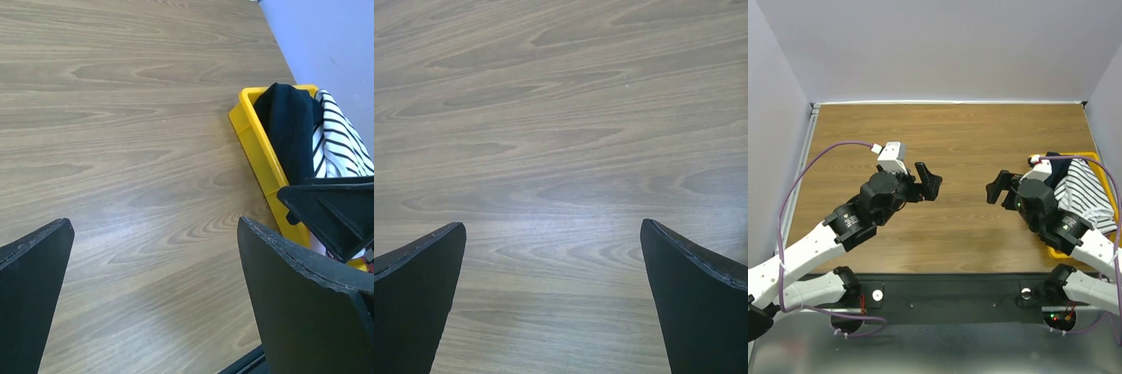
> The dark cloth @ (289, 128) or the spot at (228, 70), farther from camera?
Comparing the dark cloth @ (289, 128) with the spot at (228, 70), the object at greater depth is the spot at (228, 70).
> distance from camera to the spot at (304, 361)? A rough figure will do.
In camera coordinates, the spot at (304, 361) has a depth of 3 in.
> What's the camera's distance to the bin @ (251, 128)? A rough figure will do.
The distance between the lens and the bin @ (251, 128) is 21 in.
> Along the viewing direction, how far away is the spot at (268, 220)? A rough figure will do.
The image puts the spot at (268, 220) at a depth of 22 in.
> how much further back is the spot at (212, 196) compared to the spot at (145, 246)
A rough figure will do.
The extra depth of the spot at (212, 196) over the spot at (145, 246) is 4 in.
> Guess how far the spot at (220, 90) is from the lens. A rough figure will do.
From the viewpoint of this photo, the spot at (220, 90) is 24 in away.
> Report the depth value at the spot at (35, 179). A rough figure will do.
The estimated depth of the spot at (35, 179) from the camera is 14 in.
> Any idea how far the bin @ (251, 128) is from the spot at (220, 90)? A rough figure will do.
The real-world distance between the bin @ (251, 128) and the spot at (220, 90) is approximately 5 in.
